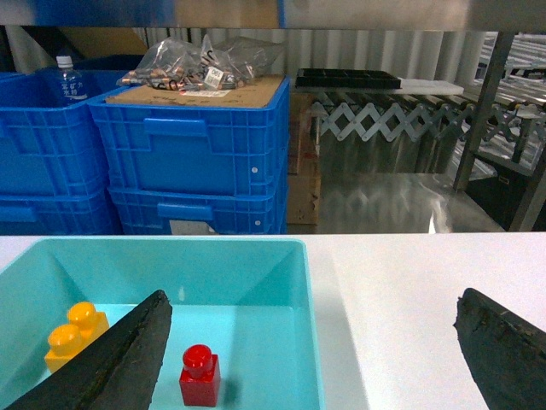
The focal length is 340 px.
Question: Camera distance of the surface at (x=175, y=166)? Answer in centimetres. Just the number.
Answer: 61.8

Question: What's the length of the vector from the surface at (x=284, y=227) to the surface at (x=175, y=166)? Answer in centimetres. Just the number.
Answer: 46.1

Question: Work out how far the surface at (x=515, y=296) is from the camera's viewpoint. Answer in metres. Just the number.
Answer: 0.483

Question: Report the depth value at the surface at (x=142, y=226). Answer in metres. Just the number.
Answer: 0.685

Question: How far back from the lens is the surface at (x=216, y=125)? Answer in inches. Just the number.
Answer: 22.3

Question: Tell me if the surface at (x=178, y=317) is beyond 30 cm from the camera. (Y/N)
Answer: Y.

